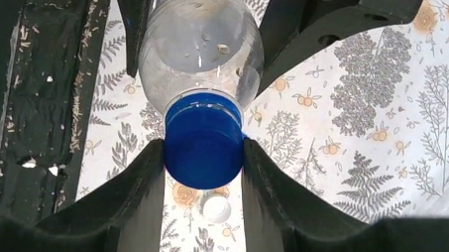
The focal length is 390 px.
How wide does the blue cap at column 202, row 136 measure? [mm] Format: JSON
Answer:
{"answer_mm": 27}
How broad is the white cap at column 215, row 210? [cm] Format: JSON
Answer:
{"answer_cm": 3.3}
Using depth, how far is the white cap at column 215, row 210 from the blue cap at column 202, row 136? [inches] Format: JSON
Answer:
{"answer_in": 12.3}
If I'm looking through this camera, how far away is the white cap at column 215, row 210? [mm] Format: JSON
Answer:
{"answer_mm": 426}
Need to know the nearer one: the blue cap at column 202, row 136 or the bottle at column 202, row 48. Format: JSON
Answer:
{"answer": "blue cap"}
